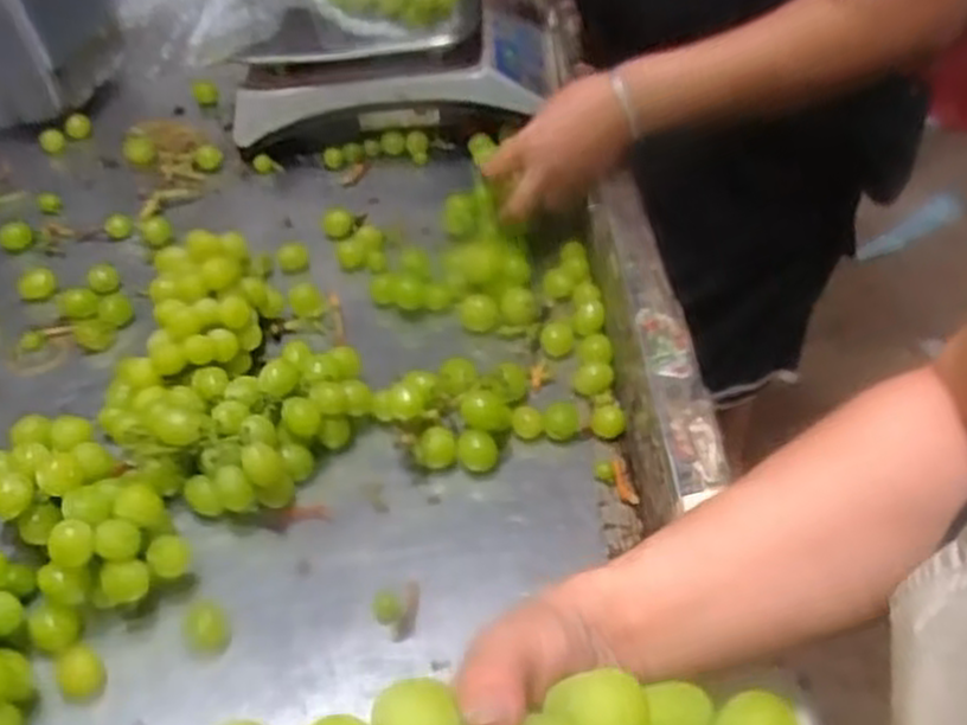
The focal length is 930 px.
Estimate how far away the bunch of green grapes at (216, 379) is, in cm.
64.8
